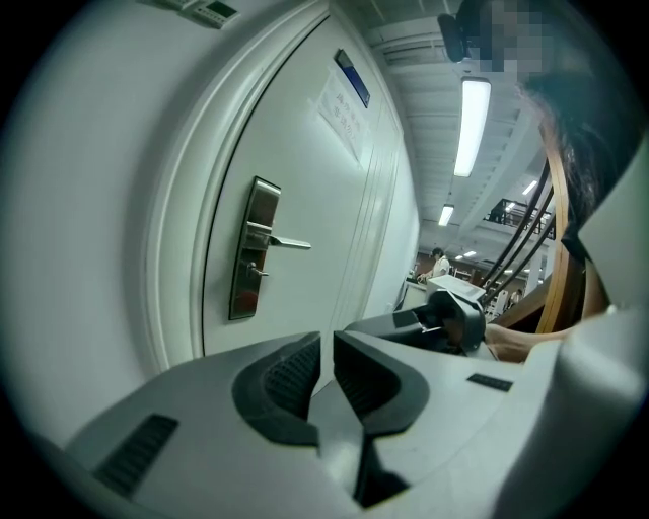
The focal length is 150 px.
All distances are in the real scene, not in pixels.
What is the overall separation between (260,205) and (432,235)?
4.449 metres

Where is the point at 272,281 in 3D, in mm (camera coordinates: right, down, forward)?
(-141, 60, 392)

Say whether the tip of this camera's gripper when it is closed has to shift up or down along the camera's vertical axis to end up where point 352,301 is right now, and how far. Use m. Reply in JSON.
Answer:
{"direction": "down", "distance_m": 0.196}

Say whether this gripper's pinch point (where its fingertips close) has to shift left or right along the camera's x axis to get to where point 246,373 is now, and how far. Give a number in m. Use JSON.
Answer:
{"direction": "left", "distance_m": 0.043}

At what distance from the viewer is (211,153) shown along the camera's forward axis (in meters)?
0.196

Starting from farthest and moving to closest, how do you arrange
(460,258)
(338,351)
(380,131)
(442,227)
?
1. (460,258)
2. (442,227)
3. (380,131)
4. (338,351)

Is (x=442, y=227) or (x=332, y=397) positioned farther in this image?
(x=442, y=227)

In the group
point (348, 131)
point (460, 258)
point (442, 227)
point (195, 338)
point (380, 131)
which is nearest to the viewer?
point (195, 338)

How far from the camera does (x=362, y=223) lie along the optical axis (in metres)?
0.732

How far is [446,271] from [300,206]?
2711 millimetres

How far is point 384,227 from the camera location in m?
0.974

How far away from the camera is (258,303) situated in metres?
0.370

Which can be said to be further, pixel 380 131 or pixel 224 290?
pixel 380 131

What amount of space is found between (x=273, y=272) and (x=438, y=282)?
35.7cm

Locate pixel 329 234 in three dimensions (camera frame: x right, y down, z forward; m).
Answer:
(0.013, -0.087, 0.541)

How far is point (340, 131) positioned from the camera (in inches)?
17.48

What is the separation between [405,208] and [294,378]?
1828mm

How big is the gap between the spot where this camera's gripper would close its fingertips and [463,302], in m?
0.137

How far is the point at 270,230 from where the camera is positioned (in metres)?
0.336

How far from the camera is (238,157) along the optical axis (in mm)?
245

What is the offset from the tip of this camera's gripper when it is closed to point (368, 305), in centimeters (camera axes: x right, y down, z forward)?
(35.1, 33.6, 110.7)

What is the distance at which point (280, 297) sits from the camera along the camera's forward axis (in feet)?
1.405

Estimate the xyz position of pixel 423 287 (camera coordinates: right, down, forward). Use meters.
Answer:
(1.685, 0.491, 2.354)

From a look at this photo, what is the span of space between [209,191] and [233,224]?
0.262 feet

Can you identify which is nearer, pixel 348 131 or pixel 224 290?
pixel 224 290

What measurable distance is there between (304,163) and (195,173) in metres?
0.274

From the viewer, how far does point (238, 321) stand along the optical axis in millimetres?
333
